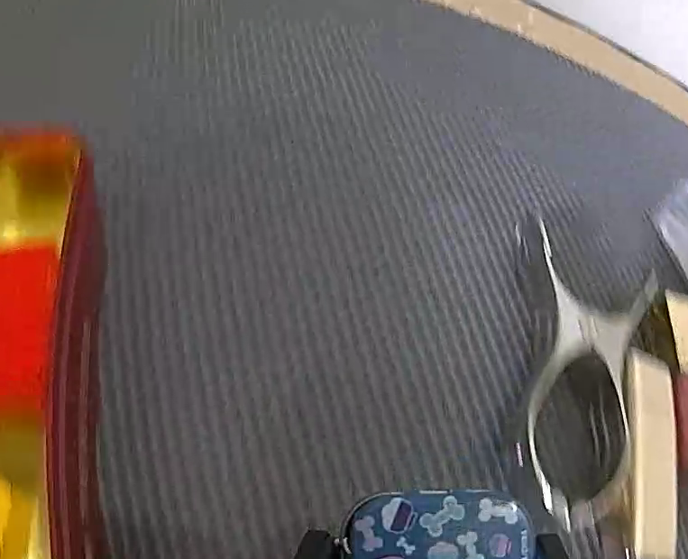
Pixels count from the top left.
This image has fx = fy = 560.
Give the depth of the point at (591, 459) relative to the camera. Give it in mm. 188 mm.
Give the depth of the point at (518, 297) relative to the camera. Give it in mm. 222 mm.
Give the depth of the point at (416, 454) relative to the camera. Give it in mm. 178 mm.
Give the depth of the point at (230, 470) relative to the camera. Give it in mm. 165 mm.
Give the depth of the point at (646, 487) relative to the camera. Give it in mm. 171 mm.
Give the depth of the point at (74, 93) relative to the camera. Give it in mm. 237 mm.
